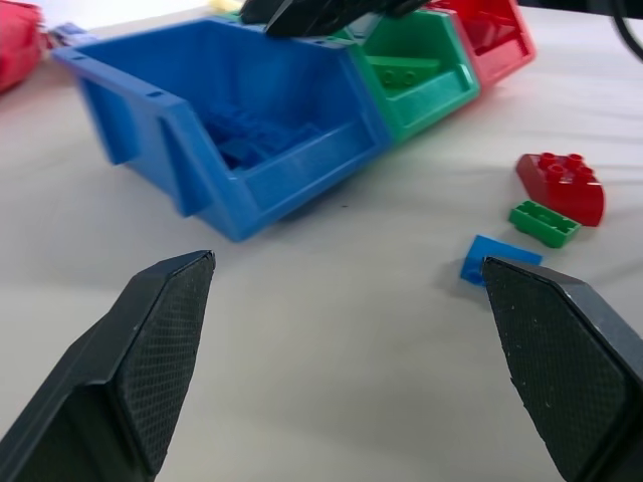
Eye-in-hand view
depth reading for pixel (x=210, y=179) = 7.4 inches
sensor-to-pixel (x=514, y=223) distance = 9.1 inches
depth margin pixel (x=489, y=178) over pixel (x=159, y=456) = 8.0 inches
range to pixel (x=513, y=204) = 9.8 inches
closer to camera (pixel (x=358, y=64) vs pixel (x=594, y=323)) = Pixel (x=594, y=323)
